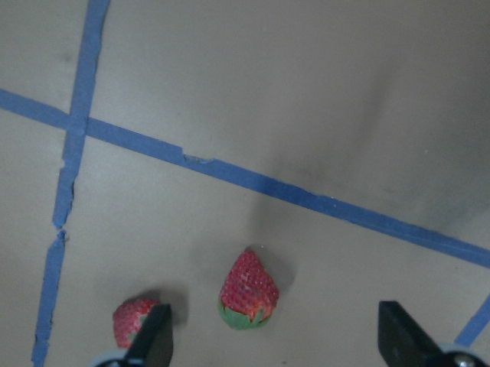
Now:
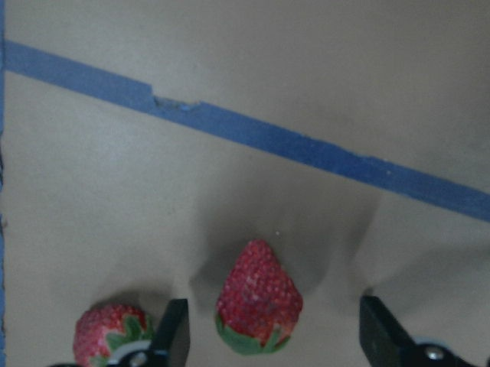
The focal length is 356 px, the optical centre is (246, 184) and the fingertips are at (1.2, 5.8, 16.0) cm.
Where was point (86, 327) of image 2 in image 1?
[124, 313]
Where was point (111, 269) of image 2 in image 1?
[141, 273]
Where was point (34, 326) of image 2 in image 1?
[76, 318]
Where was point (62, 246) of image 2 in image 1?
[107, 256]
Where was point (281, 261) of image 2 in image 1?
[264, 264]
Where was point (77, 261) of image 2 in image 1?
[117, 267]
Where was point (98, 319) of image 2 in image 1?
[133, 308]
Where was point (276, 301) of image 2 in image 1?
[260, 290]
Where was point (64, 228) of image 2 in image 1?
[110, 242]
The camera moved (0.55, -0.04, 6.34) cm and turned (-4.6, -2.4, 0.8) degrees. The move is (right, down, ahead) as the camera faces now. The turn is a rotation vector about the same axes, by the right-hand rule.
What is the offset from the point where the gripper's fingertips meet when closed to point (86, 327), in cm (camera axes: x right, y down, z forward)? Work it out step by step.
Same point in image 1: (124, 313)
Lens distortion: small
Corrected for the turn = (124, 313) rotated by (4.6, 2.4, -0.8) degrees = (145, 282)
Disparity in x = 145 - 86 = 59 px
Pixels from centre = 145 - 246 = -101 px
Depth = (focal length · move right - pixels from centre · move ahead) / disparity = (356 · 0.55 - (-101) · 6.34) / 59 = (195.8 - (-640.34)) / 59 = 836.14 / 59 = 14.2 cm
Right of the camera = (x - centre x) · depth / focal length = (86 - 246) · 14.2 / 356 = -6.4 cm
Down from the camera = (y - centre y) · depth / focal length = (327 - 184) · 14.2 / 356 = 5.7 cm
Offset = (right, down, depth) - fingertips = (-6.4, 5.7, 14.2) - (1.2, 5.8, 16.0) = (-7.6, -0.1, -1.8) cm
Between the fingers? no
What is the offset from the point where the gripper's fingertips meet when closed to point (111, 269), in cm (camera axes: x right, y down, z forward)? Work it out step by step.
Same point in image 1: (141, 273)
Lens distortion: small
Corrected for the turn = (141, 273) rotated by (4.6, 2.4, -0.8) degrees = (160, 244)
Disparity in x = 160 - 111 = 49 px
Pixels from centre = 160 - 246 = -86 px
Depth = (focal length · move right - pixels from centre · move ahead) / disparity = (356 · 0.55 - (-86) · 6.34) / 49 = (195.8 - (-545.24)) / 49 = 741.04 / 49 = 15.1 cm
Right of the camera = (x - centre x) · depth / focal length = (111 - 246) · 15.1 / 356 = -5.7 cm
Down from the camera = (y - centre y) · depth / focal length = (269 - 184) · 15.1 / 356 = 3.6 cm
Offset = (right, down, depth) - fingertips = (-5.7, 3.6, 15.1) - (1.2, 5.8, 16.0) = (-6.9, -2.2, -0.9) cm
Between the fingers? no
